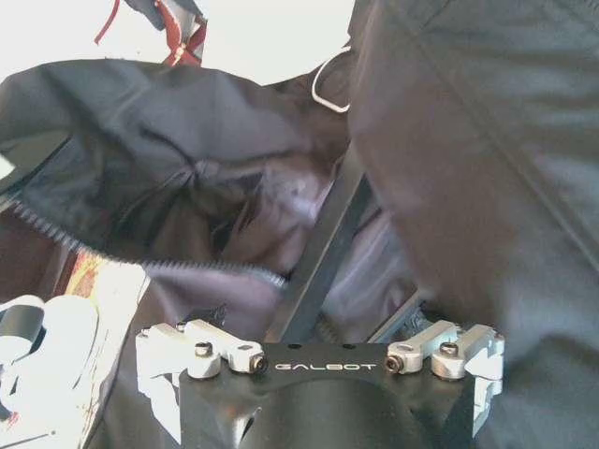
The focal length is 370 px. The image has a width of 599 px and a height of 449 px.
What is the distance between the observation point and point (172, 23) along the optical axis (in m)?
2.49

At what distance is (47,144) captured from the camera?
6.98 inches

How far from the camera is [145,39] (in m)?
2.58

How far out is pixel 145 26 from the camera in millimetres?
2542

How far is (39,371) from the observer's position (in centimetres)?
172.4

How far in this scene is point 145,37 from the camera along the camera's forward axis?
101.23 inches

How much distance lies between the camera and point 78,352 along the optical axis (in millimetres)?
1782

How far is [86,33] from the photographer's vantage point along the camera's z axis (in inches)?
125.47
